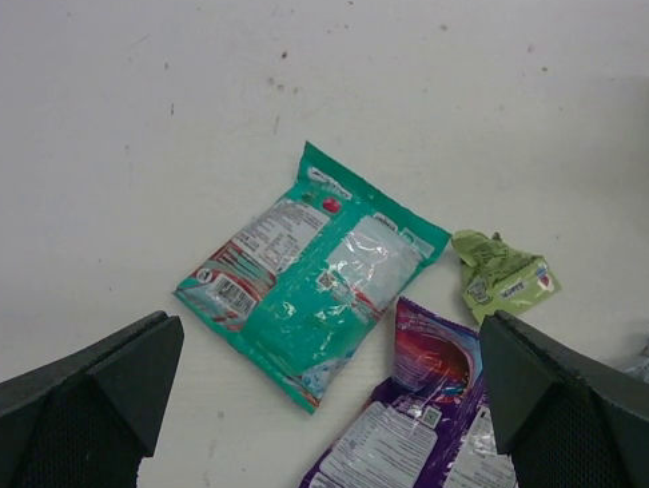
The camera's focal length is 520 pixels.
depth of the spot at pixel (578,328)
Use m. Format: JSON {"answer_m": 0.404}
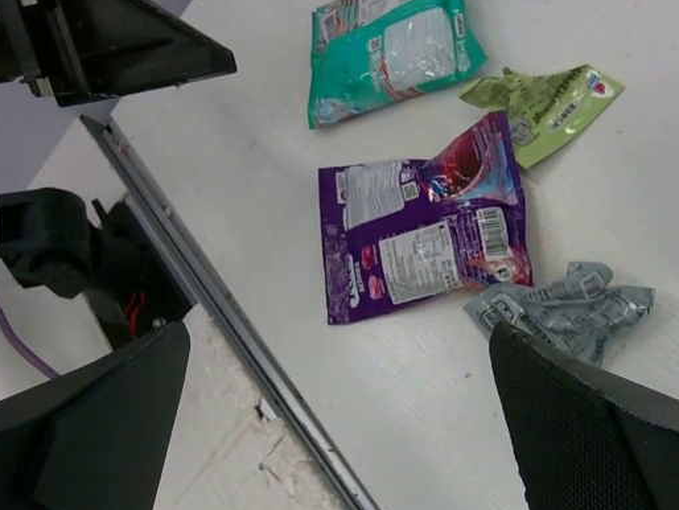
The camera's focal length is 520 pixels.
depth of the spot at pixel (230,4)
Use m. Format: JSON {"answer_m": 0.625}
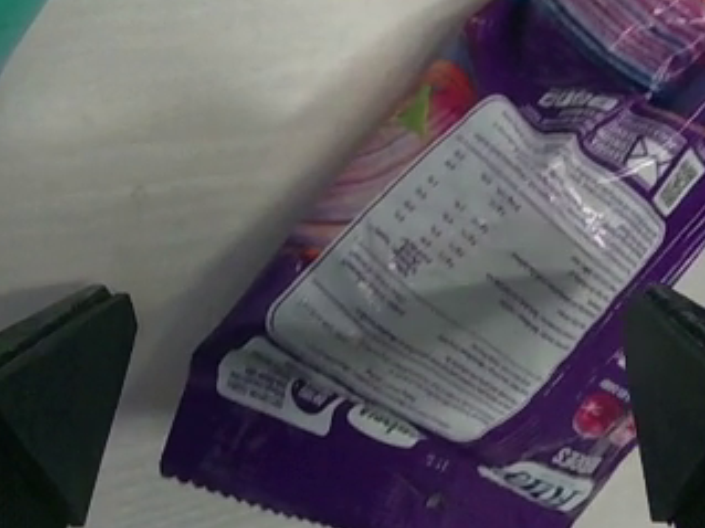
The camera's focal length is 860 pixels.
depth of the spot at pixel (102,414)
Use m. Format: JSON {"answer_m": 0.139}
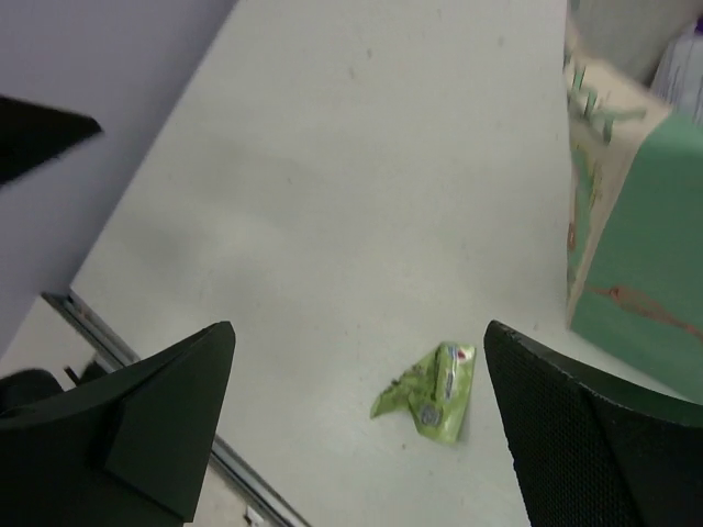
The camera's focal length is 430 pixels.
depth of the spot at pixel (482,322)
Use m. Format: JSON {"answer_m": 0.398}
